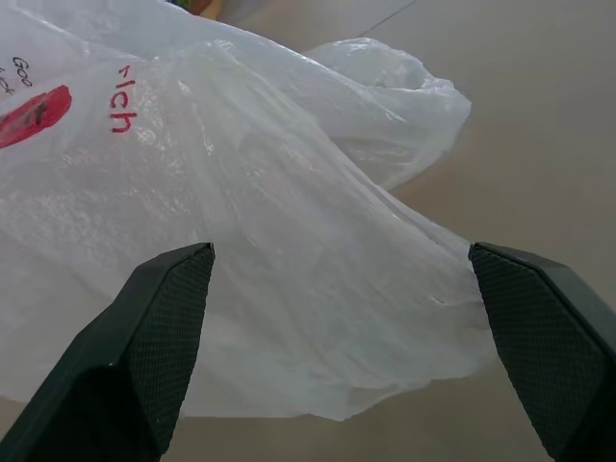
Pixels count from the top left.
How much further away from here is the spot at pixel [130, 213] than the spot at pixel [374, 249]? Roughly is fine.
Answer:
Approx. 28 millimeters
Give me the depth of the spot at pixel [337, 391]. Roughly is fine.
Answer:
Approx. 111 millimeters
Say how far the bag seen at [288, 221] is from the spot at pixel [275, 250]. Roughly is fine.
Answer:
Approx. 9 millimeters
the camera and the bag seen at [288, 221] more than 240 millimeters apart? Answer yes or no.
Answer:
No
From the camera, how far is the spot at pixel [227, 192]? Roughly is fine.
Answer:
Approx. 121 millimeters
